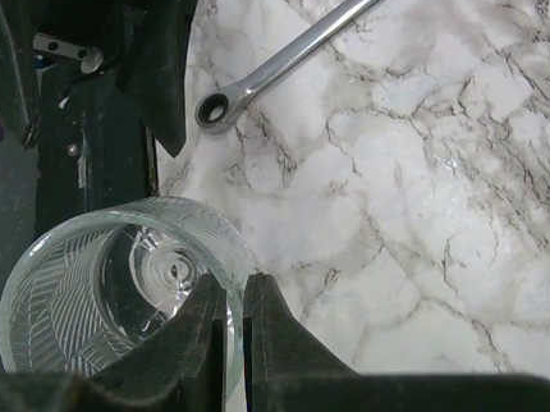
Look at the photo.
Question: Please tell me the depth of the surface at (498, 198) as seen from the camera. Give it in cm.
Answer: about 29.4 centimeters

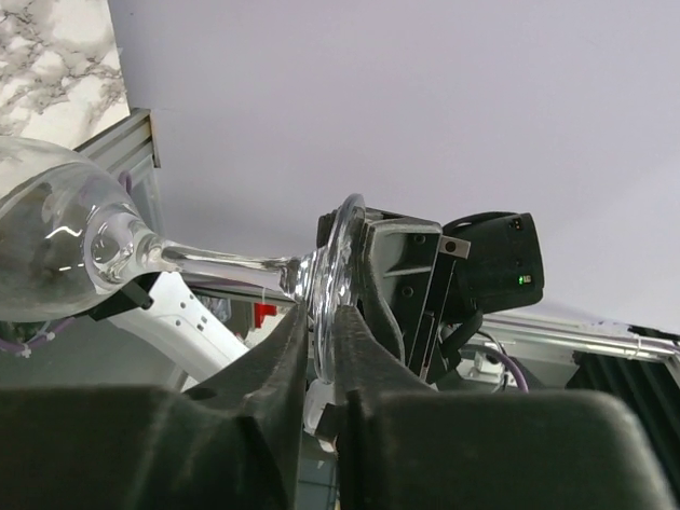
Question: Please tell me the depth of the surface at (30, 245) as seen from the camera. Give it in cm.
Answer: about 15.7 centimeters

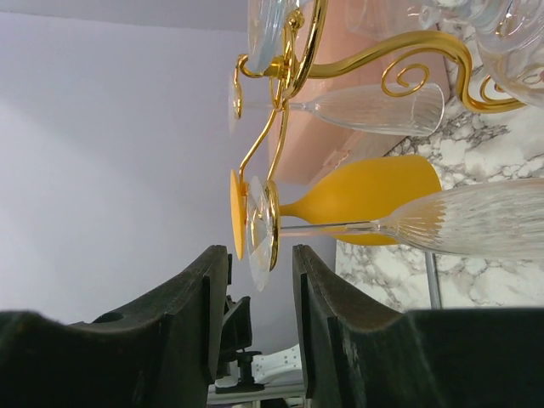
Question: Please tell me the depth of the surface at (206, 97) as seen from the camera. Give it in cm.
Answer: about 91.9 centimeters

